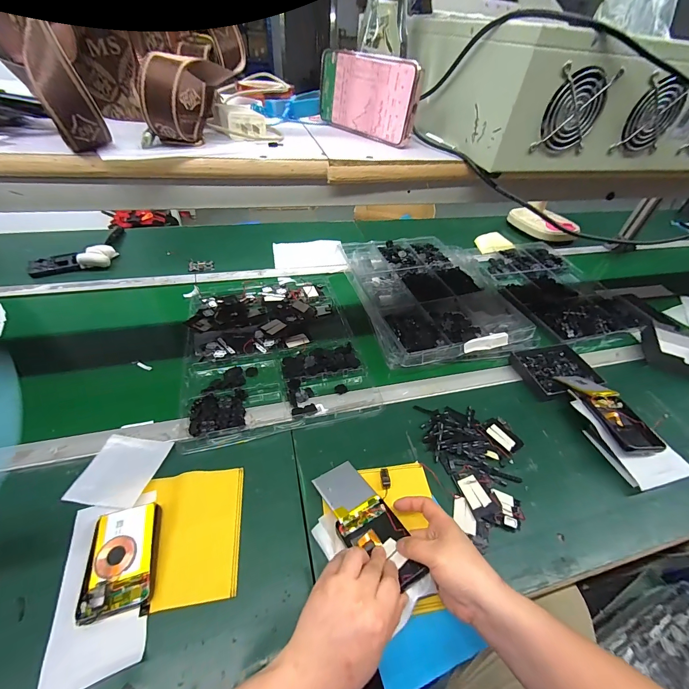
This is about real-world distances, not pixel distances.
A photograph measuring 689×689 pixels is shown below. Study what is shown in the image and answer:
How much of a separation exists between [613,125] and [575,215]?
42.68 inches

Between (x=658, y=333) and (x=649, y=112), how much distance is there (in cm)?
59.9

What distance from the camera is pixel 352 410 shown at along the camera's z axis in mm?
547

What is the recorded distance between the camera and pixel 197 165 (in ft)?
0.97

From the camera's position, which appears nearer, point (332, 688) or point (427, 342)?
point (332, 688)

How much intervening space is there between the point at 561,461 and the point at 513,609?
0.29m

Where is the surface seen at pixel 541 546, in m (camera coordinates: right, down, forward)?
(0.259, 0.266, 0.422)

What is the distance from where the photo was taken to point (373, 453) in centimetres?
50.0

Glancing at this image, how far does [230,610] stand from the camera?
35.7 centimetres

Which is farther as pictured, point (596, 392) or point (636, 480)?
point (596, 392)

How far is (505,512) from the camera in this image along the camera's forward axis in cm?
44.1

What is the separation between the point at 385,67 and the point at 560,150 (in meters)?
0.21

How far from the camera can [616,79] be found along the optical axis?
11.64 inches

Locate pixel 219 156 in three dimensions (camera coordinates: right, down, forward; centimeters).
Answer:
(-11.5, -17.5, 29.9)

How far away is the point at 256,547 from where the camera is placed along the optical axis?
40.2 centimetres

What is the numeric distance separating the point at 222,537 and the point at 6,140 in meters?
0.47

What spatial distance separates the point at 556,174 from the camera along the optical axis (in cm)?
36.3

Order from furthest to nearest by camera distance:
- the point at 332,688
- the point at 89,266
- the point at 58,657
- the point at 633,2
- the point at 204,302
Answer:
the point at 89,266 → the point at 204,302 → the point at 633,2 → the point at 58,657 → the point at 332,688

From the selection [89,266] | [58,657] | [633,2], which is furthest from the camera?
[89,266]

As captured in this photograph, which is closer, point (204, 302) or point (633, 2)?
point (633, 2)

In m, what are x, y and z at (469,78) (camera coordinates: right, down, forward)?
(0.134, -0.284, 0.342)

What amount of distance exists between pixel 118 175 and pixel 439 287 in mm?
640

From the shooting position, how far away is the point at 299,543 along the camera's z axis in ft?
1.34
